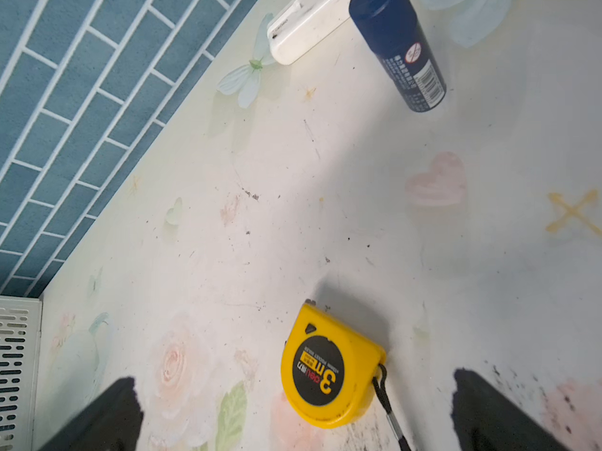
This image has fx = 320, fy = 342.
Can you estimate how wide the yellow tape measure actually is?
approximately 2.3 inches
Determine whether the blue tube or the yellow tape measure is closer to the camera.
the blue tube
